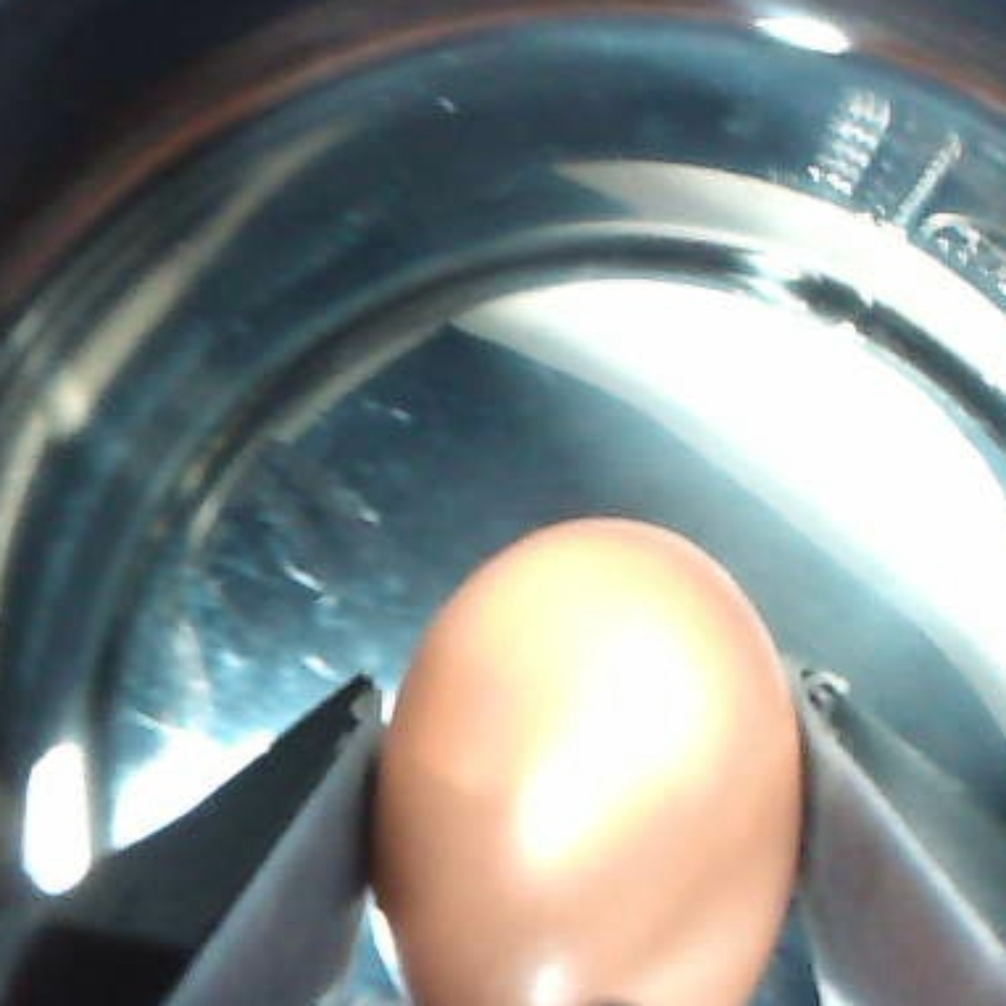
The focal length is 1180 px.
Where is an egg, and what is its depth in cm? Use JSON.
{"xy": [588, 788], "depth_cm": 10.0}
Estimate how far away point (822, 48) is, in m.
0.123
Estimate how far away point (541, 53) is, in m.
0.129
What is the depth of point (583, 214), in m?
0.154
